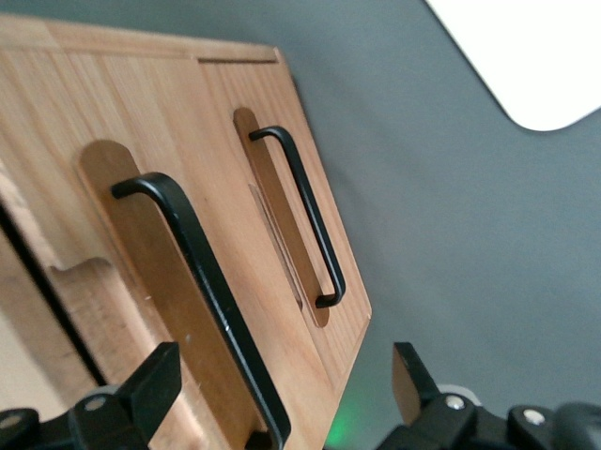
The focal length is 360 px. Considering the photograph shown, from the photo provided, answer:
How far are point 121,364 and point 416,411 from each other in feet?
0.412

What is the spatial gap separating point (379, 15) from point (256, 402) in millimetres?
346

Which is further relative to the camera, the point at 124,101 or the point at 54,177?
the point at 124,101

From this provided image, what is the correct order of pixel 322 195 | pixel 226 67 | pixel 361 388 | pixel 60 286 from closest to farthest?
pixel 60 286 → pixel 226 67 → pixel 322 195 → pixel 361 388

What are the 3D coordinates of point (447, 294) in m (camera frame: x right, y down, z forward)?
(0.169, 0.082, 0.426)

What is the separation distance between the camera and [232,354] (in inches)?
6.85

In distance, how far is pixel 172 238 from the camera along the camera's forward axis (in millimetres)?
189

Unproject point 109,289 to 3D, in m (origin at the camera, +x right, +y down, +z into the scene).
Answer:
(-0.087, 0.028, 0.159)

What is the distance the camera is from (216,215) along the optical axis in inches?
9.16

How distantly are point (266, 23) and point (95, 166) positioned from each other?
296mm

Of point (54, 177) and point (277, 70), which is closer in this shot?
point (54, 177)

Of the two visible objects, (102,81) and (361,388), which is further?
(361,388)

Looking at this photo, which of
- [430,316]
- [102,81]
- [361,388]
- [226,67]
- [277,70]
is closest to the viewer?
[102,81]

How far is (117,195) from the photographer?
16.3 centimetres

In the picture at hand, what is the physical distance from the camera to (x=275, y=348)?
0.260m

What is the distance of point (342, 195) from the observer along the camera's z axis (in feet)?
1.404

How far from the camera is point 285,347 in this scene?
27.1cm

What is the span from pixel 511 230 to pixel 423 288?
0.118 metres

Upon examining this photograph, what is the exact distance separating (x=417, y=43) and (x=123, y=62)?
0.871ft

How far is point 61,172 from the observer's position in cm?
15.0

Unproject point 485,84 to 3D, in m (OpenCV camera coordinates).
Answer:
(0.167, -0.131, 0.332)

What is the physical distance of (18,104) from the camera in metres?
0.141

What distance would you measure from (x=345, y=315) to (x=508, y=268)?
18.4 centimetres
